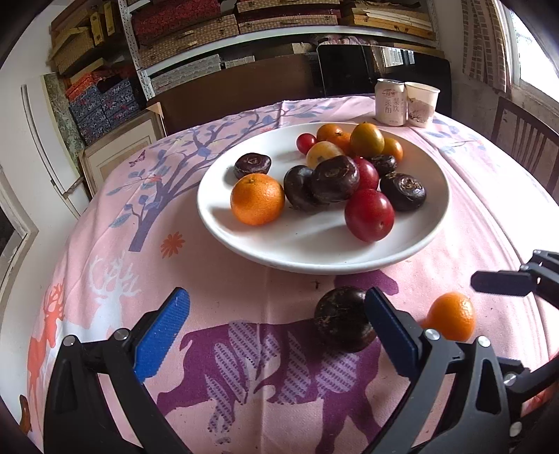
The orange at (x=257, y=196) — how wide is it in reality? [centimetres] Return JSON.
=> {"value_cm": 4}
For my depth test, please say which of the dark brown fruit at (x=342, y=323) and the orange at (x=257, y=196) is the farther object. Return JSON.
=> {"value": "orange"}
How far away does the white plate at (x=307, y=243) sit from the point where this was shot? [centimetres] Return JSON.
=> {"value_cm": 17}
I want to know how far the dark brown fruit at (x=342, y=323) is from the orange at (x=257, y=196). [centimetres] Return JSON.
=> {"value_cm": 11}
